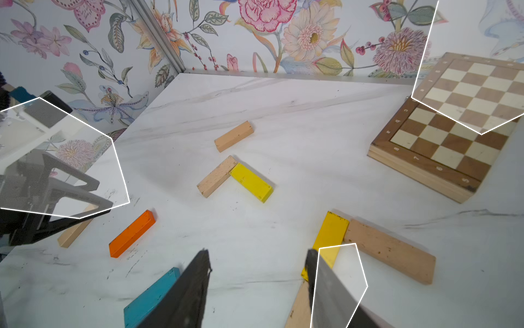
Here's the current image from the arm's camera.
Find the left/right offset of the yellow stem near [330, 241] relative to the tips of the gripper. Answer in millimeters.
right 99 millimeters

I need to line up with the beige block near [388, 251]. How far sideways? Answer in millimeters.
right 159 millimeters

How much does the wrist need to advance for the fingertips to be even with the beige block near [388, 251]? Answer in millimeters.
89 millimeters

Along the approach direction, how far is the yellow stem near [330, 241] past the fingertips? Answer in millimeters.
111 millimeters

